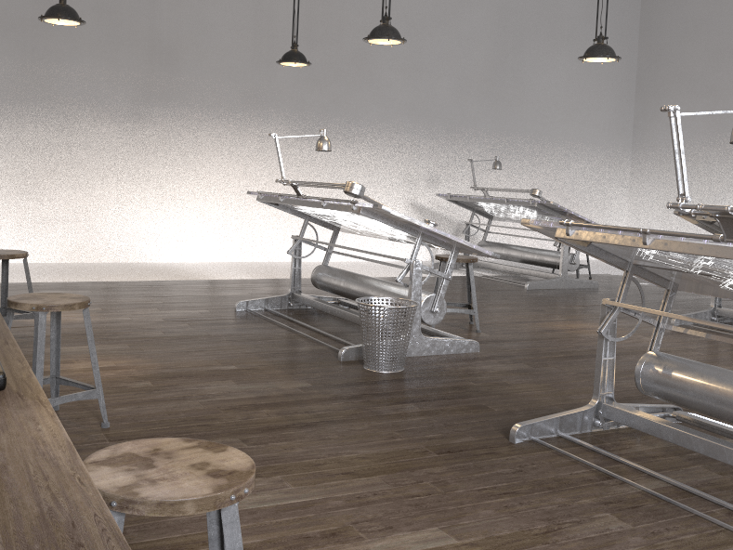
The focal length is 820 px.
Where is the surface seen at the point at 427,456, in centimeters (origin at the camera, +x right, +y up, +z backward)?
(23, -69, -322)

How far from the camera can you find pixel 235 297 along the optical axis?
6.91m

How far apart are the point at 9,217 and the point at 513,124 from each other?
264 inches

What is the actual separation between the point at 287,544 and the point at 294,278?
4.16 meters

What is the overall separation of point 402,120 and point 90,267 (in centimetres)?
440

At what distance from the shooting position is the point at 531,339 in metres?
5.76

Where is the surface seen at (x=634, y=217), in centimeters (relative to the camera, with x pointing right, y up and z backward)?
(404, 87, -1262)

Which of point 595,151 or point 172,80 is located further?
point 595,151

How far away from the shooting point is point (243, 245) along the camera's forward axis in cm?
974

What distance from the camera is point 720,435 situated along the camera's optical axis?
11.8 feet

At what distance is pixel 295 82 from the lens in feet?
32.1

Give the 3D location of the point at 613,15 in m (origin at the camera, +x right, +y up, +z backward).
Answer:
(3.66, 3.85, -12.13)

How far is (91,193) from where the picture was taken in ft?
28.8

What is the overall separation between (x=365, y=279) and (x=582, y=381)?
1754 mm

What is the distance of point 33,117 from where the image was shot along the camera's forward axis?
8.40 metres

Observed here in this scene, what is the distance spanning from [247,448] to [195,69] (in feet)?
22.5

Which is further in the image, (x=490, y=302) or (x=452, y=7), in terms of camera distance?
(x=452, y=7)

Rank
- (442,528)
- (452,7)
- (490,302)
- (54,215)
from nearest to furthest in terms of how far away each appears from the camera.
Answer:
(442,528) < (490,302) < (54,215) < (452,7)

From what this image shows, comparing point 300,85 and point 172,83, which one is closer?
point 172,83

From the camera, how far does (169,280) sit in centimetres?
782

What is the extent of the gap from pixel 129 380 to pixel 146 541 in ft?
5.94

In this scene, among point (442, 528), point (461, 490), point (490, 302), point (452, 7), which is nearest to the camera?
point (442, 528)

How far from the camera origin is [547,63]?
1164 cm
